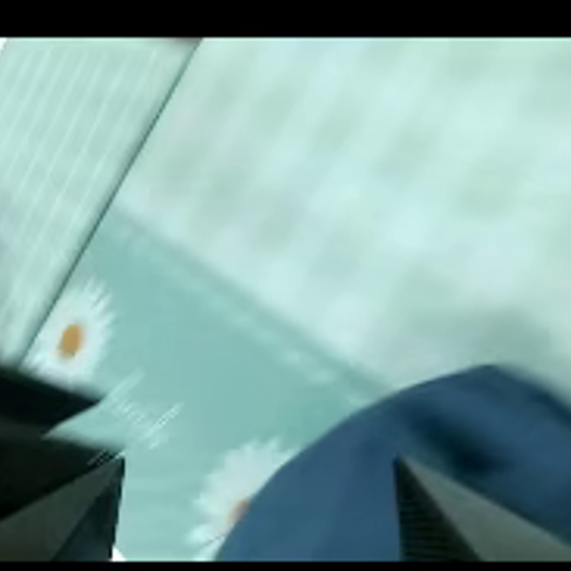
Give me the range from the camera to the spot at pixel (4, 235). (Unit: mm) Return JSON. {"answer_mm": 852}
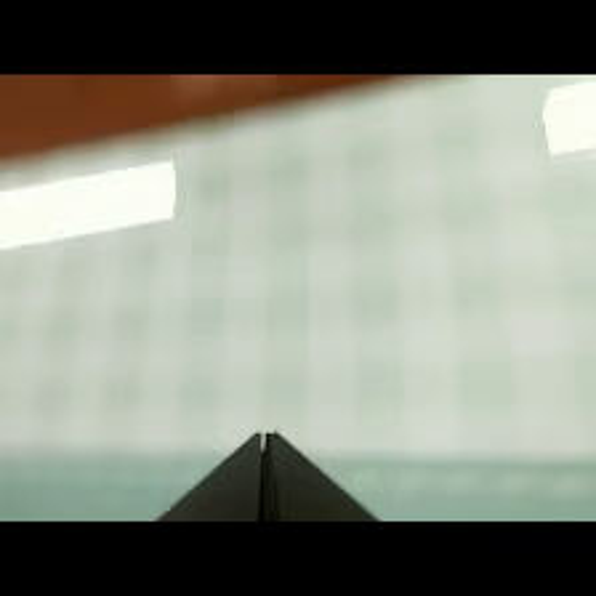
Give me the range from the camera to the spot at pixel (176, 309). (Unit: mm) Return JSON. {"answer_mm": 589}
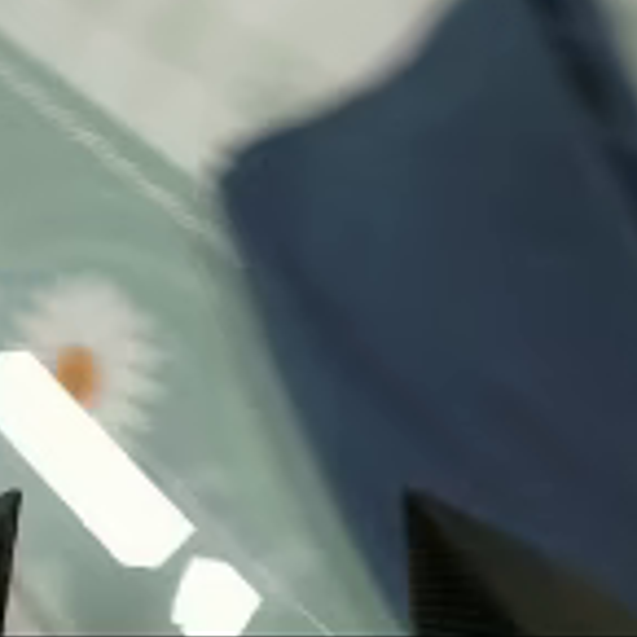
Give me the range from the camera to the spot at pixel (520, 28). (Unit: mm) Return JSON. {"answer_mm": 401}
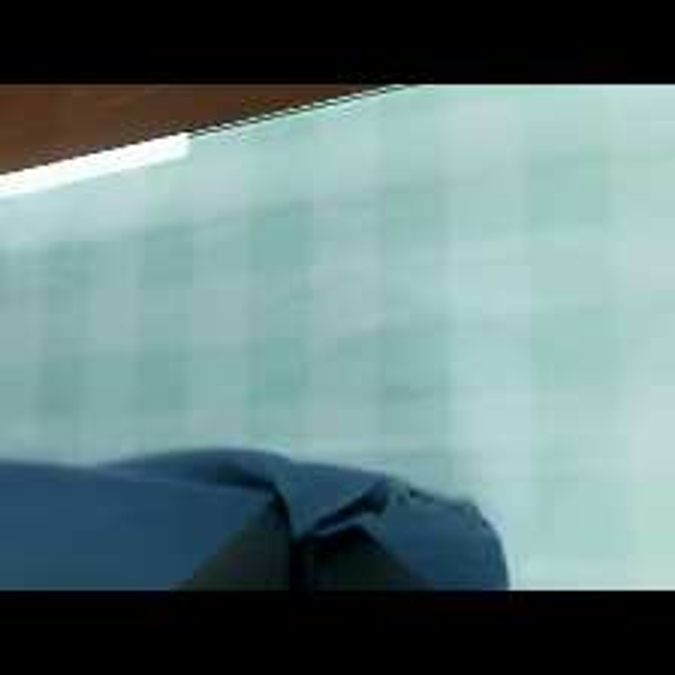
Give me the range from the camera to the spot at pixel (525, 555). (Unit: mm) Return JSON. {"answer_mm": 324}
